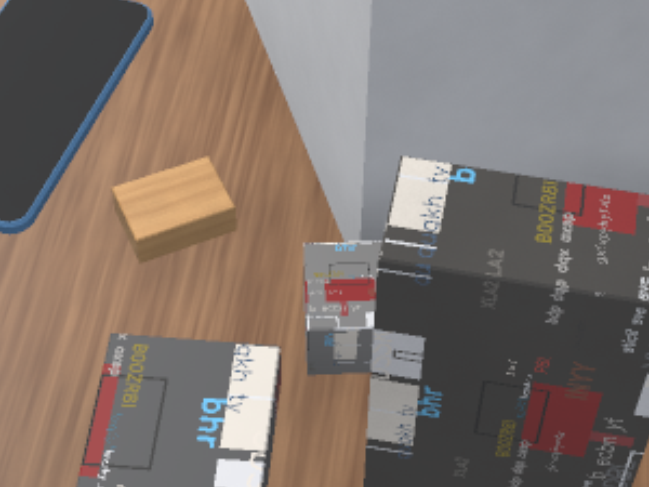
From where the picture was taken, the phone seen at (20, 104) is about 27.0 in away.
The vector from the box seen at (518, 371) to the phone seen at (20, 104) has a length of 13.2 in.
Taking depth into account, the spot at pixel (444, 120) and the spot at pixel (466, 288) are 6.8 in apart.
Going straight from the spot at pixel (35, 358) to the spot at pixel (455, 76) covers 8.2 in.
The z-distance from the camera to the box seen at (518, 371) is 17.2 in.
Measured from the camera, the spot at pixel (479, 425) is 18.3 in away.
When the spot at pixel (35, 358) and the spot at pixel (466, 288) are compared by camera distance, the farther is the spot at pixel (35, 358).
